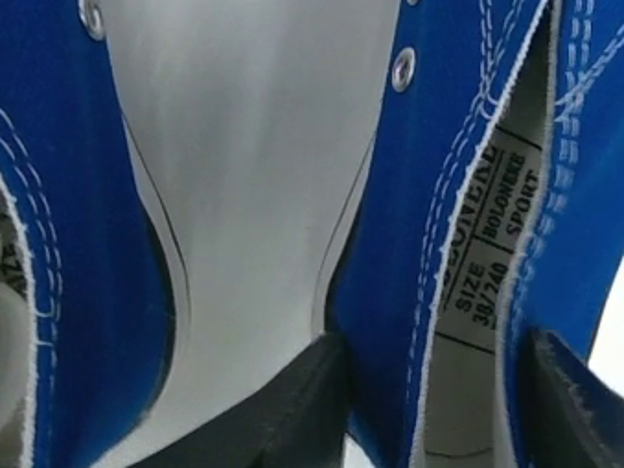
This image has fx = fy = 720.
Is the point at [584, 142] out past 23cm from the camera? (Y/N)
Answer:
N
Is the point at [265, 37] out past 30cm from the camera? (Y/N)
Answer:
N
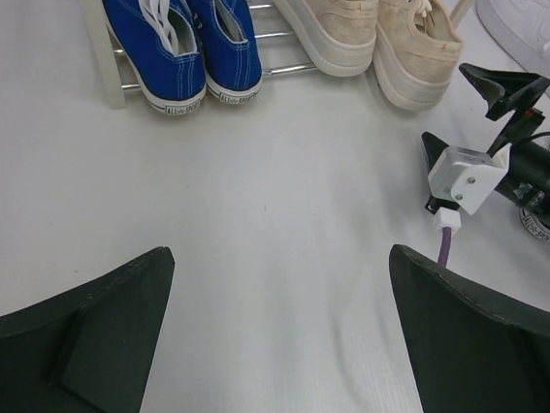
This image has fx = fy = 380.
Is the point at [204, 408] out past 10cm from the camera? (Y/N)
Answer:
Y
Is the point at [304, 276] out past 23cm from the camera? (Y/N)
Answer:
Y
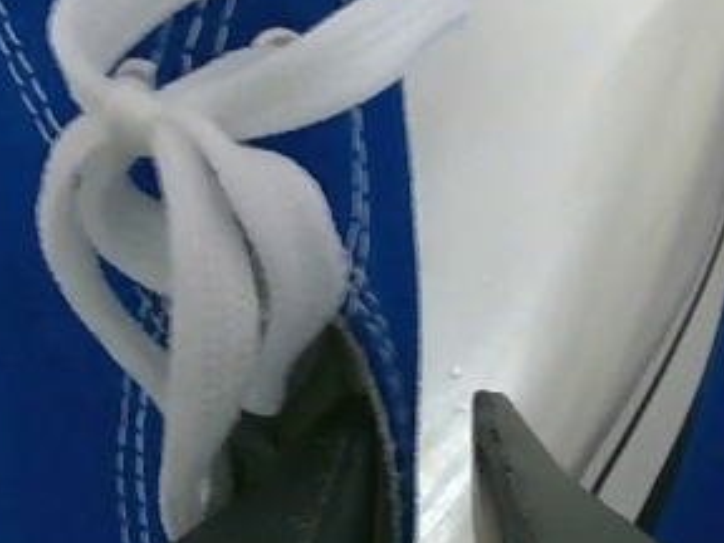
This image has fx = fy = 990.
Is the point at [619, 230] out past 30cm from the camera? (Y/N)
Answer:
N
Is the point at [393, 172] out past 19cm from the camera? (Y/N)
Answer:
N
